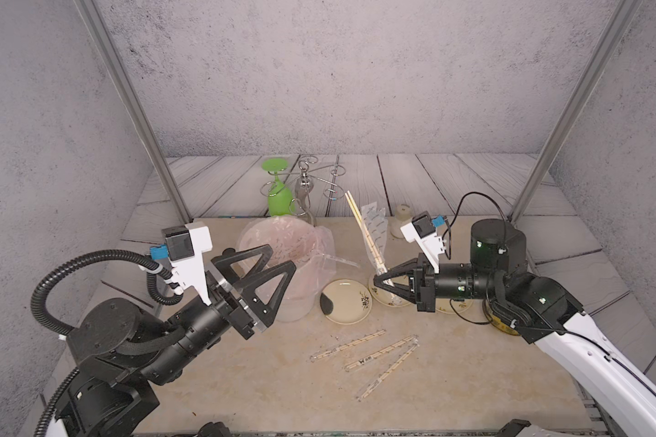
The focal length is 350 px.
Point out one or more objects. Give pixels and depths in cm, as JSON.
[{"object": "chrome cup holder stand", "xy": [305, 176], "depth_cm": 92.6}]
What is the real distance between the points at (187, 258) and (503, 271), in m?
0.410
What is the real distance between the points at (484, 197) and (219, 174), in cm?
90.6
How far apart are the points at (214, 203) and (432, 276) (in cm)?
93.3
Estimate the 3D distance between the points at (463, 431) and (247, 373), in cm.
54.0
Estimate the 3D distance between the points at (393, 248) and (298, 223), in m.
0.405
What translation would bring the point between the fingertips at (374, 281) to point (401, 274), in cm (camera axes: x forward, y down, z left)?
-3.3, -1.4, -3.9
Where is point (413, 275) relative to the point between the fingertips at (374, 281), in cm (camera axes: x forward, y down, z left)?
-4.7, -1.4, -5.6
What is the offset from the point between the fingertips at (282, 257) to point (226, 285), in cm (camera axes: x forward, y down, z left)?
-4.7, 3.1, 6.0
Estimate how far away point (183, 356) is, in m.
0.393
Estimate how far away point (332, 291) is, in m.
1.031
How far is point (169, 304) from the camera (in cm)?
40.2
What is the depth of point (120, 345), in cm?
31.5
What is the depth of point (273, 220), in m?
0.901
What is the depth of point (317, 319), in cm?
98.1
